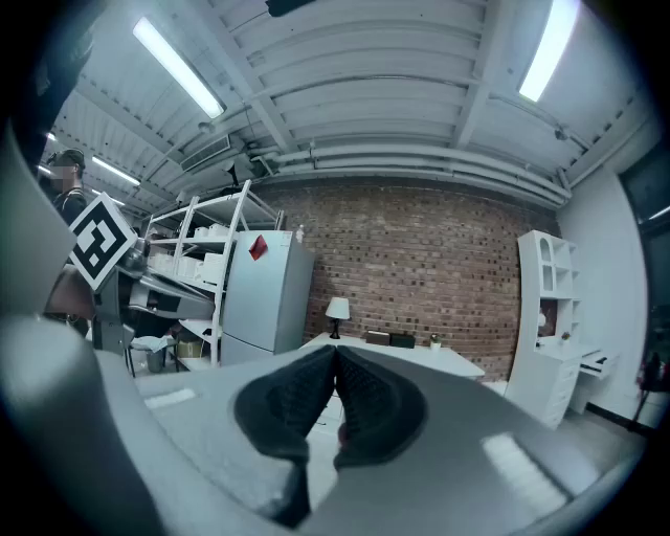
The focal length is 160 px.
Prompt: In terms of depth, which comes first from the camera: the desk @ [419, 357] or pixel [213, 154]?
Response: the desk @ [419, 357]

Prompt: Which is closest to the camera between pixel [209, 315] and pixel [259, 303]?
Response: pixel [259, 303]

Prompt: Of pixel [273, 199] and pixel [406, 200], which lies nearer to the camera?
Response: pixel [406, 200]

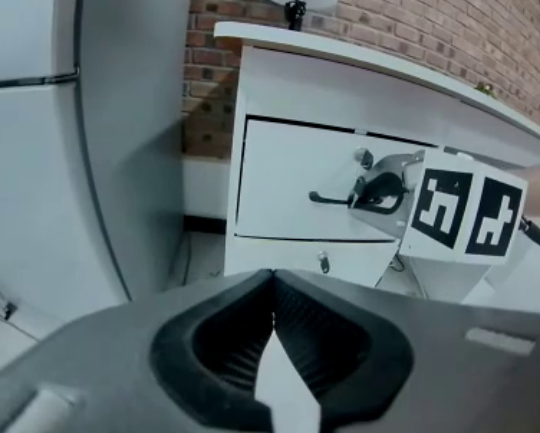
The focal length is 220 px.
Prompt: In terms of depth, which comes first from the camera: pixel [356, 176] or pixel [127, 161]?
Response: pixel [356, 176]

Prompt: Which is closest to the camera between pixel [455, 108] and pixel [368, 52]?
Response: pixel [368, 52]

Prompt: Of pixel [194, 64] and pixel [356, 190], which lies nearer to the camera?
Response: pixel [356, 190]

